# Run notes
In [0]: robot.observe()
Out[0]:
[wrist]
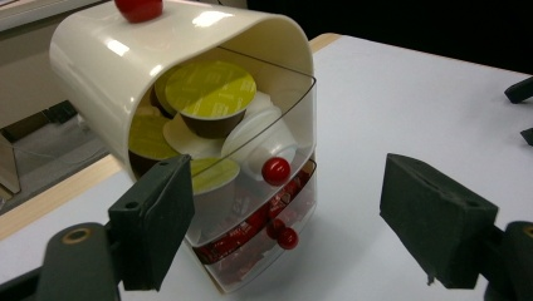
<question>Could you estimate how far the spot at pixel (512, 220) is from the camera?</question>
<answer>25.6 cm</answer>
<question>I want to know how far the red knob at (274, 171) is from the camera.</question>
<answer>15.4 cm</answer>
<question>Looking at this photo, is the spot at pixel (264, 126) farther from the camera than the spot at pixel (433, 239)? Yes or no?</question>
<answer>yes</answer>
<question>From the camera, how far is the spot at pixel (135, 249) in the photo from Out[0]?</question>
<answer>6.6 cm</answer>
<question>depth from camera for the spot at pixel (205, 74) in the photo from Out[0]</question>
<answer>16.6 cm</answer>
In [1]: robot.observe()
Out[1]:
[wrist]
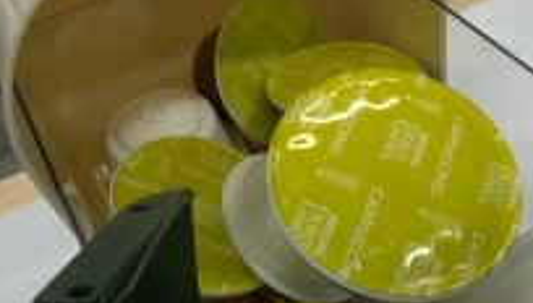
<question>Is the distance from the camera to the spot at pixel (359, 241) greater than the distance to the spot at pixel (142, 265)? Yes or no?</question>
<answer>yes</answer>
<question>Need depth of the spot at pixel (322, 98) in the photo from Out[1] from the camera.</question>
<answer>12.4 cm</answer>
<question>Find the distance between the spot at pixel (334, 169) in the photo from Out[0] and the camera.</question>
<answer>33.3 cm</answer>
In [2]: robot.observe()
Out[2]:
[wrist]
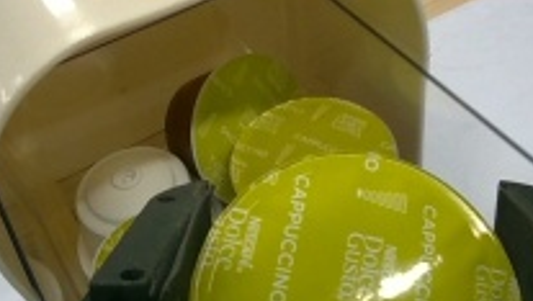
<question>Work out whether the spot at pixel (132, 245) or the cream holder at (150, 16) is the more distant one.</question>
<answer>the cream holder at (150, 16)</answer>
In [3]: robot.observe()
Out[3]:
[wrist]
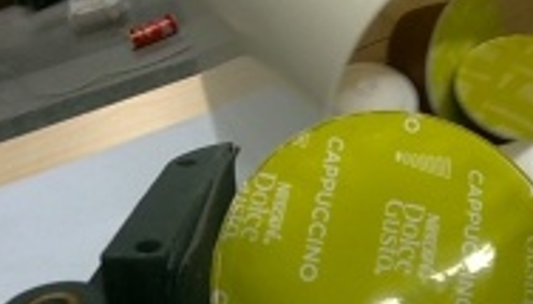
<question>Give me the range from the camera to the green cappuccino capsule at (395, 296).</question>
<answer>8.2 cm</answer>
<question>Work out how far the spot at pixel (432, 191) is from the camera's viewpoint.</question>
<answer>8.7 cm</answer>
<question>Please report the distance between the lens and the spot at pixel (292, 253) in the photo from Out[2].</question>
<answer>8.6 cm</answer>
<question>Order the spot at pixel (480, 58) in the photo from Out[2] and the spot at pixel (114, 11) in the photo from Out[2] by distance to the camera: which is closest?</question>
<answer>the spot at pixel (114, 11) in the photo from Out[2]</answer>
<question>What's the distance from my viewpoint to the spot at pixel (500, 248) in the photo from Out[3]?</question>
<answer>8.3 cm</answer>
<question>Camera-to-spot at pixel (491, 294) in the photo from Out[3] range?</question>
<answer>8.1 cm</answer>
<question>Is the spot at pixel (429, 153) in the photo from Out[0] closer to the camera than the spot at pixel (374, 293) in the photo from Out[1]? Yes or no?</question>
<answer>no</answer>
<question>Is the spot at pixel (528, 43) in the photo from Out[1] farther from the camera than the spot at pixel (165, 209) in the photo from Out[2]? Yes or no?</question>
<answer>yes</answer>
